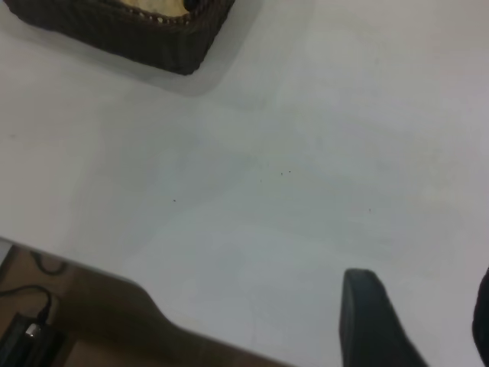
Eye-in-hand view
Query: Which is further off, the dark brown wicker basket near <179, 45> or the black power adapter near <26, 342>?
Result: Depth comparison of the dark brown wicker basket near <179, 45> and the black power adapter near <26, 342>: the farther is the black power adapter.
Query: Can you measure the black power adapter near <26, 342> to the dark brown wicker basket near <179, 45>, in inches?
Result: The distance from the black power adapter near <26, 342> to the dark brown wicker basket near <179, 45> is 41.7 inches.
